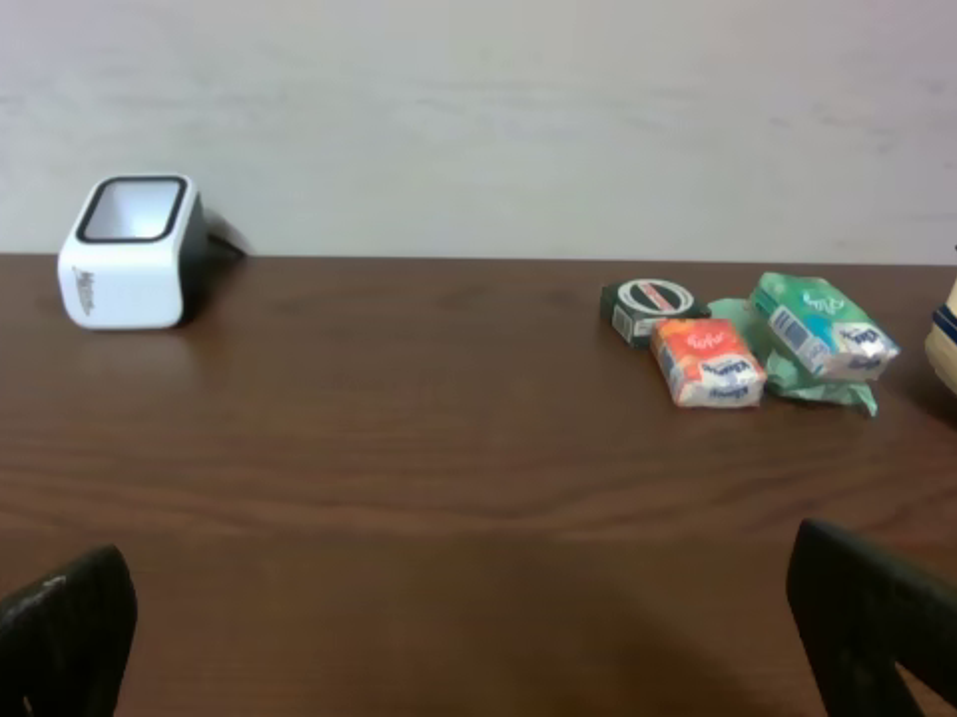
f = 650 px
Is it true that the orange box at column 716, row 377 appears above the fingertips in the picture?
Yes

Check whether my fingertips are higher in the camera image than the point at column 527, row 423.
No

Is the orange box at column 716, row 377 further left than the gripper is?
No

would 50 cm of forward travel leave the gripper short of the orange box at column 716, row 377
No

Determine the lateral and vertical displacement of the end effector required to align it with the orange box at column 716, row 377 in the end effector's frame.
Right: 17.0 cm, down: 11.0 cm

